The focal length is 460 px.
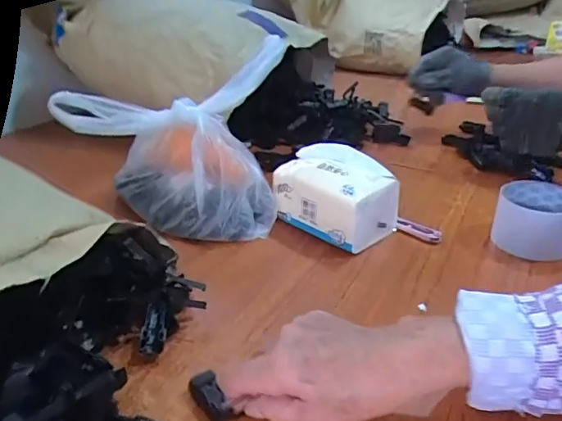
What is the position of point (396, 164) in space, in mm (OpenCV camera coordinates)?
(186, -74, 741)

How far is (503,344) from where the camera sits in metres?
0.28

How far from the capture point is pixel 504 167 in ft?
2.36

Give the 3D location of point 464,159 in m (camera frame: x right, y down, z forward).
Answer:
(0.299, -0.084, 0.756)

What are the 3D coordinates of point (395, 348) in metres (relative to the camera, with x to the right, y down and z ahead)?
(0.074, 0.089, 0.298)

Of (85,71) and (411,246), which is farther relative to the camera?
(85,71)

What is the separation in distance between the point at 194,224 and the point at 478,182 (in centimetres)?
43.1

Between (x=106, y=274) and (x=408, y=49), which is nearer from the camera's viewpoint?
(x=106, y=274)

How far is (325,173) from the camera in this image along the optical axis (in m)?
0.54

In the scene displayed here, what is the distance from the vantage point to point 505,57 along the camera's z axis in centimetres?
157.2

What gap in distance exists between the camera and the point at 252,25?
0.84m

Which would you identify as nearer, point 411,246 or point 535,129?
point 411,246

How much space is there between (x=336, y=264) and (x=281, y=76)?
1.706ft

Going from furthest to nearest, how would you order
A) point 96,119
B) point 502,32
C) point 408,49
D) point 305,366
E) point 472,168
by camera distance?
point 502,32
point 408,49
point 472,168
point 96,119
point 305,366

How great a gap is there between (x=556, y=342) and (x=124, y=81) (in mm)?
750

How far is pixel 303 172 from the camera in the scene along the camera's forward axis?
554 mm

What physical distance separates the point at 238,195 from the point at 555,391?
1.193 feet

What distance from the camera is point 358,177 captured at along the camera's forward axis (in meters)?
0.52

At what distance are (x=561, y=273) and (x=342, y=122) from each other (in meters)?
0.45

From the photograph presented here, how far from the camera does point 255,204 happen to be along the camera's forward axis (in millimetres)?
583

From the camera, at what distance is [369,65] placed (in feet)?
4.38

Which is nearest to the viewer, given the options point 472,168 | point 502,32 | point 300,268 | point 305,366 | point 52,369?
point 305,366

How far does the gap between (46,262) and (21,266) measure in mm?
17
